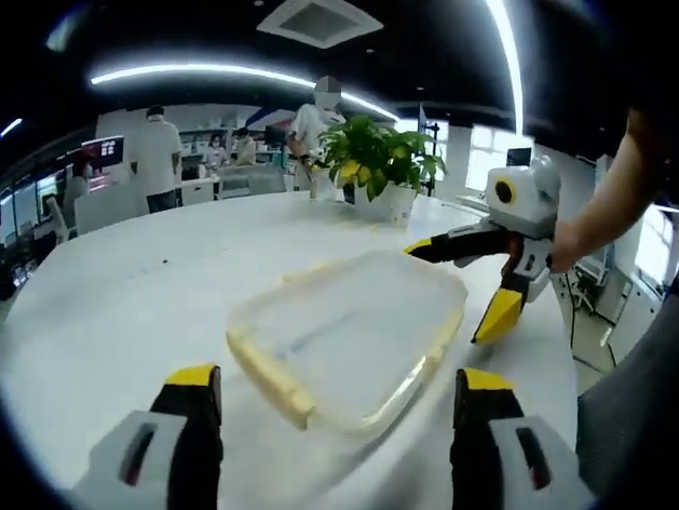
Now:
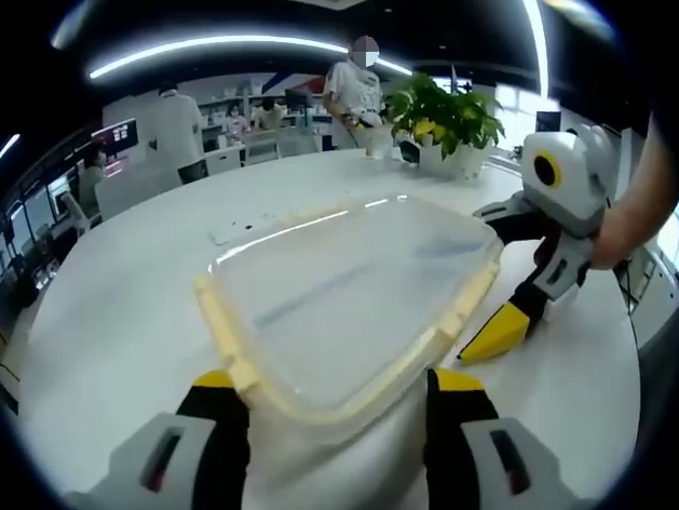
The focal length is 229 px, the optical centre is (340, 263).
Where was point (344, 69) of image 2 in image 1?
[309, 110]
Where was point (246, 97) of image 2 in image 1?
[230, 129]
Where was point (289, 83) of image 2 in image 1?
[272, 119]
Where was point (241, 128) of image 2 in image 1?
[220, 159]
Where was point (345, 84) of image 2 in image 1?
[309, 125]
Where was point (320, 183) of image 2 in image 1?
[245, 225]
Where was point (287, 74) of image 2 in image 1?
[272, 109]
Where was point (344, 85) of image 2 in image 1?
[308, 126]
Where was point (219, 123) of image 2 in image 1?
[201, 152]
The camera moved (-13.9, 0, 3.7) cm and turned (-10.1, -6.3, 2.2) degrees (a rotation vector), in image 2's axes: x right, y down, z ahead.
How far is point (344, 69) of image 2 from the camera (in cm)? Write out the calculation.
Same point in image 1: (309, 110)
Lens distortion: too large to triangulate
Estimated depth ≈ 102.1 cm
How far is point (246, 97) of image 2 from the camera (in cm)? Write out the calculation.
Same point in image 1: (230, 129)
Lens distortion: too large to triangulate
Estimated depth ≈ 362.5 cm
